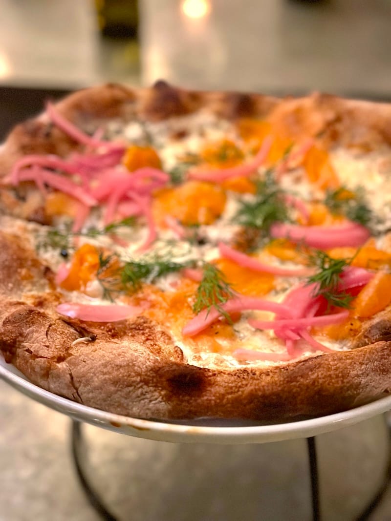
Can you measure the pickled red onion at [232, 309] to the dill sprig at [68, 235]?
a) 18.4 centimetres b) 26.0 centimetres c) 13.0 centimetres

c

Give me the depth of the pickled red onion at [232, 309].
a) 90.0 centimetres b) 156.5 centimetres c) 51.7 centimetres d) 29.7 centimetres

c

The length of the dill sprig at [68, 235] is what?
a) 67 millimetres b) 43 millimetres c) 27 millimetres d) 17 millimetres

a

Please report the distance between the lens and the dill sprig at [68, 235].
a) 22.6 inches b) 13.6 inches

a

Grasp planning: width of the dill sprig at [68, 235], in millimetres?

16 millimetres

